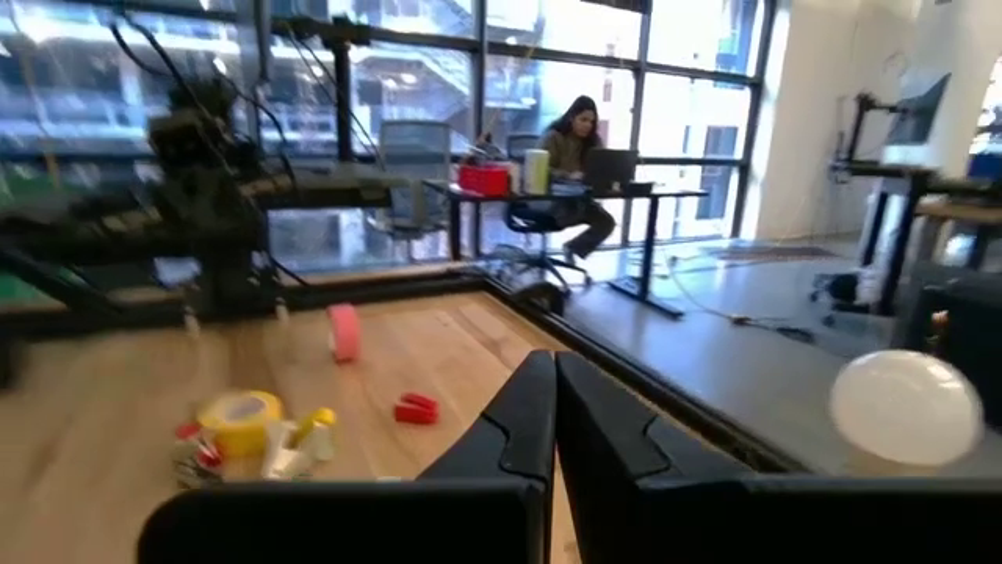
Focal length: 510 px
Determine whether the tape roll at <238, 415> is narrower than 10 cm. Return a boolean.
True
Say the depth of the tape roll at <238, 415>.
42.0 cm
